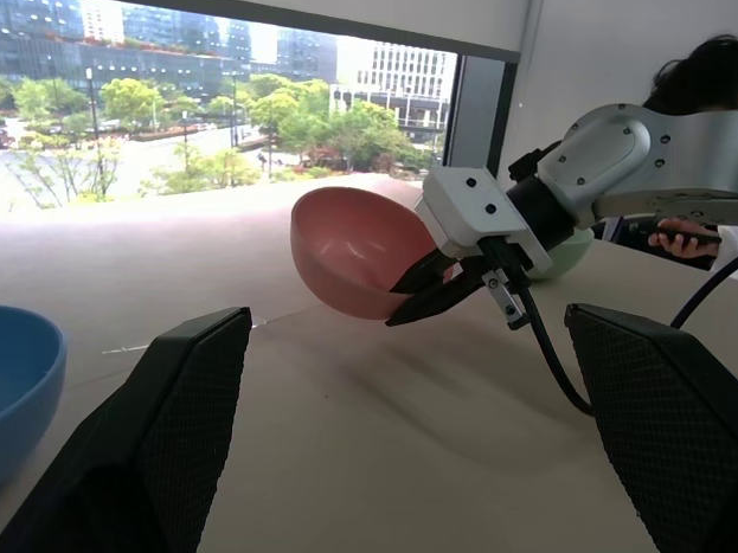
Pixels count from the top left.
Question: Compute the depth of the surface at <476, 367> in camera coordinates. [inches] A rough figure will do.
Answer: 13 in

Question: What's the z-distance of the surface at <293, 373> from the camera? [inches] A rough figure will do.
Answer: 12 in

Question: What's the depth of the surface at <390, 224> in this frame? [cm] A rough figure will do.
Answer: 39 cm

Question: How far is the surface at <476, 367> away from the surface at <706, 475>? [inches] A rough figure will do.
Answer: 11 in

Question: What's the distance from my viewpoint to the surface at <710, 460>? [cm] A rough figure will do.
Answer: 6 cm

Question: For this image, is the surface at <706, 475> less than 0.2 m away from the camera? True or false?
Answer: true

